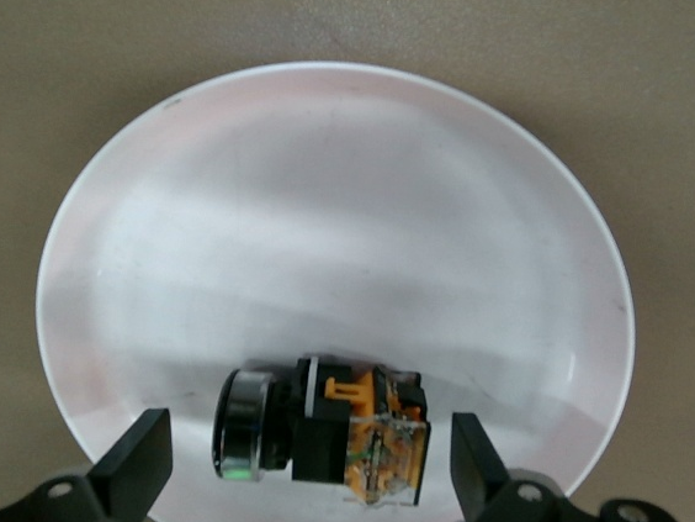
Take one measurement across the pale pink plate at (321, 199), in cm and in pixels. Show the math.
Actual size ≈ 17.7 cm
Edges: (36, 302), (632, 302)
Size in pixels = 632 − 36 = 596 px
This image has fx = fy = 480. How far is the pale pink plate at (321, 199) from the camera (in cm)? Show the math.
Distance from the camera = focal length × actual size / size in pixels = 480 × 17.7 / 596 = 14.3 cm
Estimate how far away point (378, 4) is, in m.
0.13
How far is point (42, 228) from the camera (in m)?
0.16
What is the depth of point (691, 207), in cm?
14.4
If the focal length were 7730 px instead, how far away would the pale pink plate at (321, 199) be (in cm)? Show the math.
Distance from the camera = focal length × actual size / size in pixels = 7730 × 17.7 / 596 = 229.6 cm
